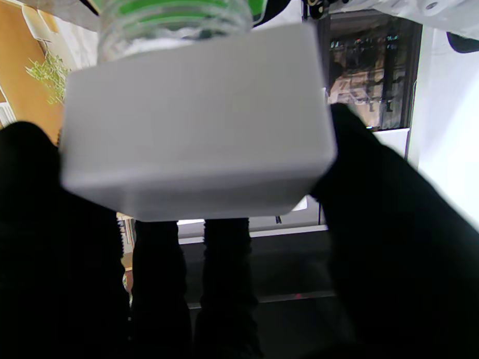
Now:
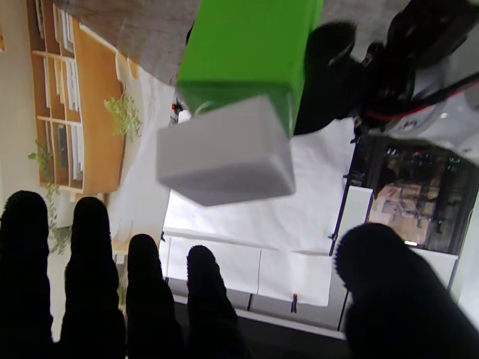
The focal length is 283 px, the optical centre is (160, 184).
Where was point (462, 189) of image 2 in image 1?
[404, 64]
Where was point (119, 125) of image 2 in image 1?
[54, 92]
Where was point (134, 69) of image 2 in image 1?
[50, 21]
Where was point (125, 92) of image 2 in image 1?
[48, 51]
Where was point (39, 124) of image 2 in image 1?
out of view
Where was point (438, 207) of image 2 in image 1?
[386, 87]
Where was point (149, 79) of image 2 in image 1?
[72, 30]
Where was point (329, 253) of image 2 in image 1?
hidden
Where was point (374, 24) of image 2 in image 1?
out of view
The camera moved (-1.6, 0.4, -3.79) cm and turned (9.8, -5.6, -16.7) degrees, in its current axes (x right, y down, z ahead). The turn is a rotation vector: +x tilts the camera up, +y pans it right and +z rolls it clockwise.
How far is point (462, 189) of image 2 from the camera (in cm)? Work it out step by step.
Same point in image 1: (404, 64)
Lens distortion: too large to triangulate
Depth by eye ~ 360.2 cm
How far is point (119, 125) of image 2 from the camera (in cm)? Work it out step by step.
Same point in image 1: (54, 92)
Lens distortion: small
Without the rotation = (54, 92) rotated by (-9.8, 5.6, 16.7) degrees = (110, 124)
Parallax in x = 110 - 119 = -9 px, too small to triangulate
Depth by eye ~ 68.6 cm
